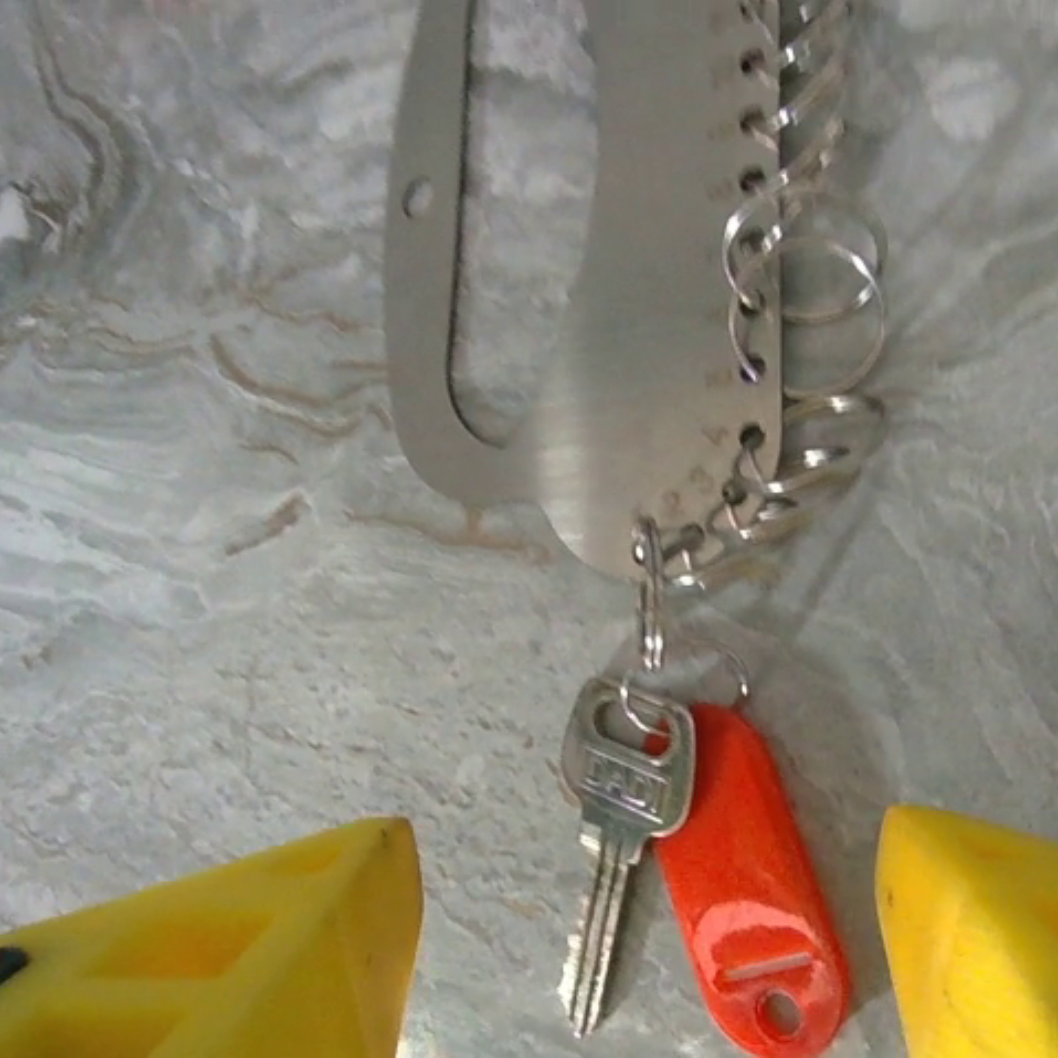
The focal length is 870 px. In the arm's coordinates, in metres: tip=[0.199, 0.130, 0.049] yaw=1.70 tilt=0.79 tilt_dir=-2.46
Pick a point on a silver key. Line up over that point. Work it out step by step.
Silver key: pixel (632, 794)
Where the gripper would land: (747, 822)
Offset right in the picture ~ -0.019 m
Offset up in the picture ~ 0.002 m
Picture right, in the arm's axes = (cos(yaw), sin(yaw)) = (cos(1.70), sin(1.70)) = (-0.129, 0.992)
Picture up, in the arm's axes = (-sin(yaw), cos(yaw)) = (-0.992, -0.129)
Move = offset right * picture right + offset up * picture up = -0.019 * (-0.129, 0.992) + 0.002 * (-0.992, -0.129) = (0.000, -0.019) m
New position = tip + move = (0.199, 0.130) + (0.000, -0.019) = (0.199, 0.111) m
Distance to move = sqrt(0.000**2 + (-0.019)**2) = 0.019 m
Lined up before the move (within 0.02 m)? 0.019 < 0.02, so yes
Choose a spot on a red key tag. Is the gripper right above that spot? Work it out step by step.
Red key tag: pixel (747, 897)
Where the gripper would land: (747, 822)
Offset right in the picture ~ 0.000 m
Offset up in the picture ~ -0.010 m
Picture right, in the arm's axes = (cos(yaw), sin(yaw)) = (cos(1.70), sin(1.70)) = (-0.129, 0.992)
Picture up, in the arm's axes = (-sin(yaw), cos(yaw)) = (-0.992, -0.129)
Move = offset right * picture right + offset up * picture up = 0.000 * (-0.129, 0.992) + (-0.010) * (-0.992, -0.129) = (0.010, 0.001) m
New position = tip + move = (0.199, 0.130) + (0.010, 0.001) = (0.209, 0.131) m
Distance to move = sqrt(0.010**2 + 0.001**2) = 0.010 m
Lined up (within 0.02 m)? 0.010 < 0.02, so yes
